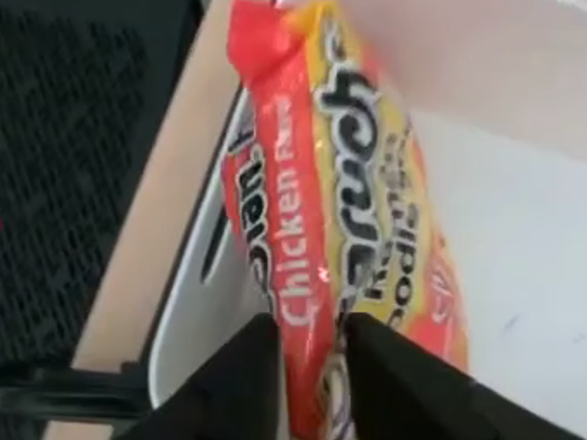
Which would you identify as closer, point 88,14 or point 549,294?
point 549,294

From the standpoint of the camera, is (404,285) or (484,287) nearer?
(404,285)

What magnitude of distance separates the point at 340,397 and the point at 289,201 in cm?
3.5

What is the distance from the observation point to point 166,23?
1.715ft

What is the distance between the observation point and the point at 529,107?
18.9 cm

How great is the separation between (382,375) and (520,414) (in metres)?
0.02

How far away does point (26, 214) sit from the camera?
1.625ft

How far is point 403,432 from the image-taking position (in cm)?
7.1

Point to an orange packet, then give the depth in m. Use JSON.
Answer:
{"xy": [344, 237], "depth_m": 0.100}

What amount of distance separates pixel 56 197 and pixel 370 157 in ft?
1.49

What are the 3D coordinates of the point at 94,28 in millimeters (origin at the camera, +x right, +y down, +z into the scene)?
(-189, -180, 522)

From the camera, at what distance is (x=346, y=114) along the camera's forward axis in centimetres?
10.6

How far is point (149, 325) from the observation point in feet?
0.67

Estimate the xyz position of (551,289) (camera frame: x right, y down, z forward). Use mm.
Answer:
(95, 26, 212)

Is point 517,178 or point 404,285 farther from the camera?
point 517,178

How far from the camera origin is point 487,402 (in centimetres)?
7.0

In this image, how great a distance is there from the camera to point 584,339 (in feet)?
0.68
